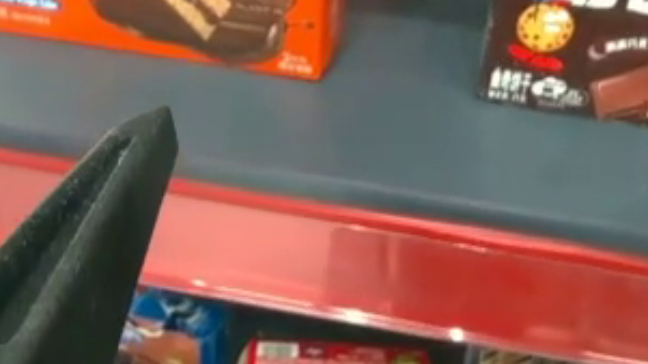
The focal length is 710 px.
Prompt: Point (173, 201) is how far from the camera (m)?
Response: 0.251 m.

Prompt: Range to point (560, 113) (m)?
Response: 0.287 m.

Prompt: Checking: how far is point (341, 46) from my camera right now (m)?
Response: 0.322 m.

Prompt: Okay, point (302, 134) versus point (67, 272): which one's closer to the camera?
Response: Point (67, 272).

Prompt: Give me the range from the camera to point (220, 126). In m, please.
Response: 0.272 m.

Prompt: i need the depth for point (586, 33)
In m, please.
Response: 0.261 m.

